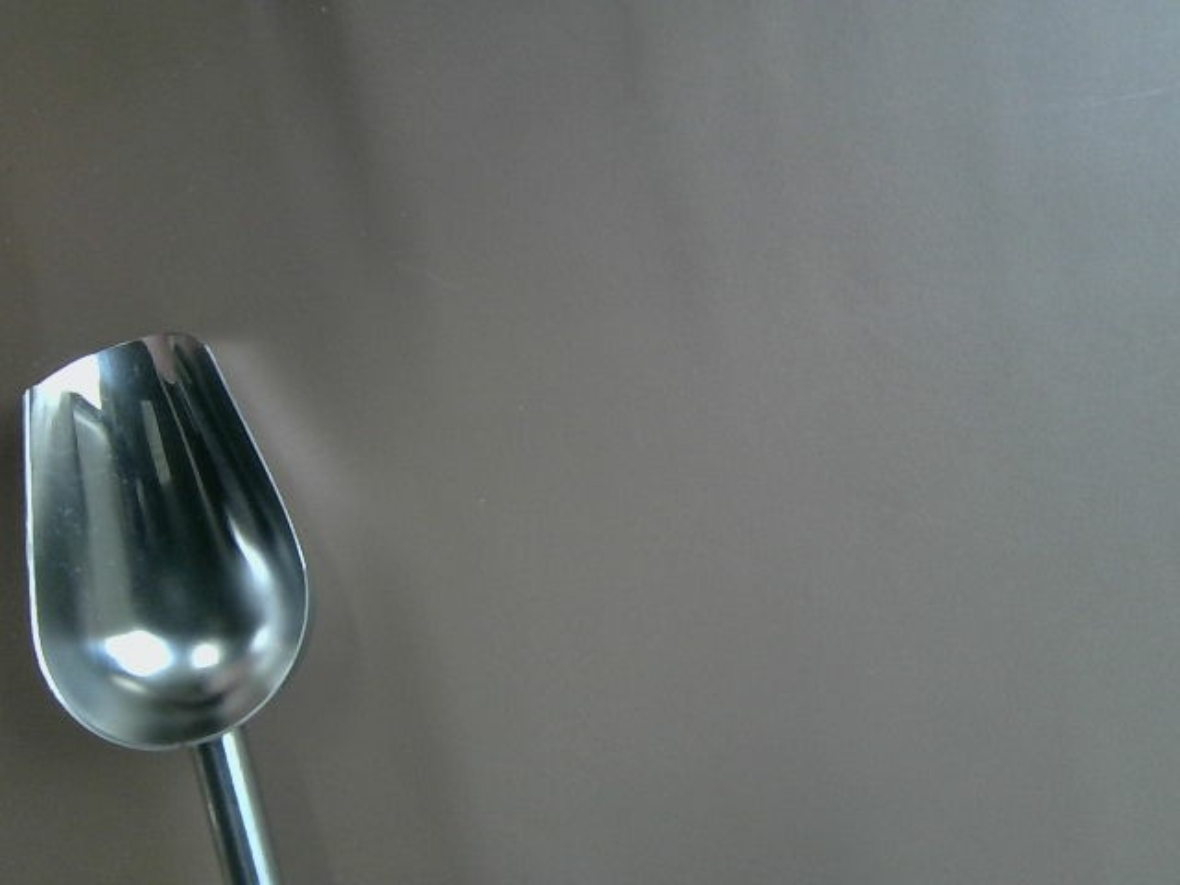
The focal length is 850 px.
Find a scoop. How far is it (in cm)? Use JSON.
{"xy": [166, 555], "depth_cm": 31.0}
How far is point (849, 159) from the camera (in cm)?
33.1
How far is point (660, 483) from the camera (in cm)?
34.0
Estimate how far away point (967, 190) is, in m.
0.33
